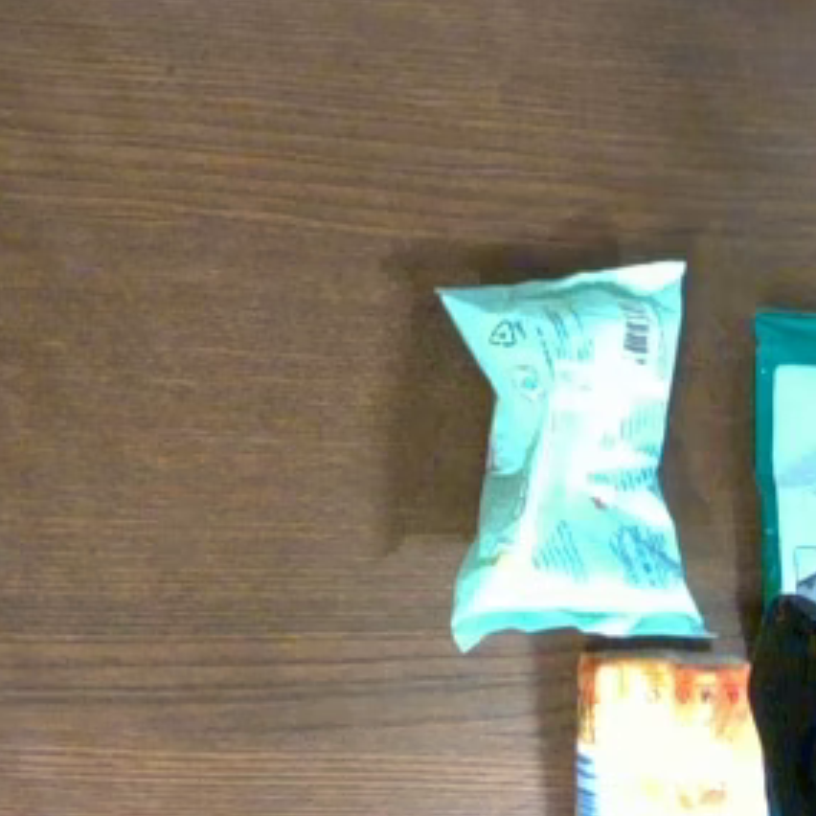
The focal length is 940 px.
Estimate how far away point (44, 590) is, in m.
0.312
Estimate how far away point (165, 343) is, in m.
0.326
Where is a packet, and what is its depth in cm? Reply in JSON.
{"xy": [573, 340], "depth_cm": 29.4}
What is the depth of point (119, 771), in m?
0.305
